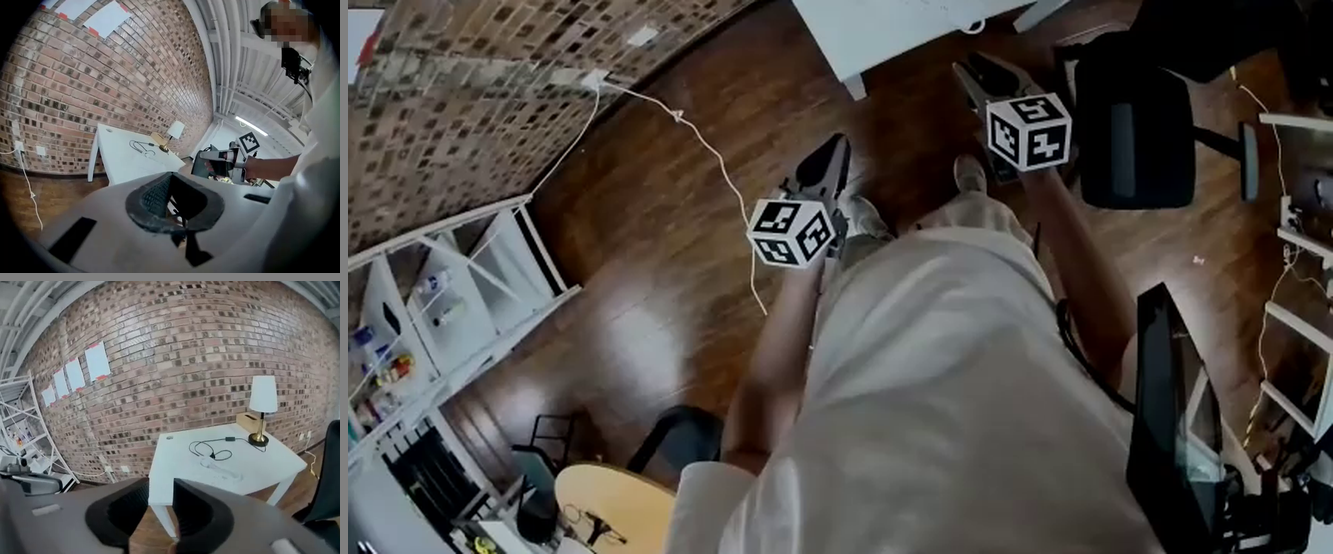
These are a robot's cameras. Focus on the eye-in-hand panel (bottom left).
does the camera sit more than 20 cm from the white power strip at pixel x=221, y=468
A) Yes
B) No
A
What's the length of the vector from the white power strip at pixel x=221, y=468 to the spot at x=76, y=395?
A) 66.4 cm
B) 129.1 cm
B
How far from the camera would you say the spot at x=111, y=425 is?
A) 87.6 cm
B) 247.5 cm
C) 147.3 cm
A
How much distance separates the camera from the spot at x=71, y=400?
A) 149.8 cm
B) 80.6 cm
B
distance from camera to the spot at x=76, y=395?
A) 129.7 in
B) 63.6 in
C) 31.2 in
C
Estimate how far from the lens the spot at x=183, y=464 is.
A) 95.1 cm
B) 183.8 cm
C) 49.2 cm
C
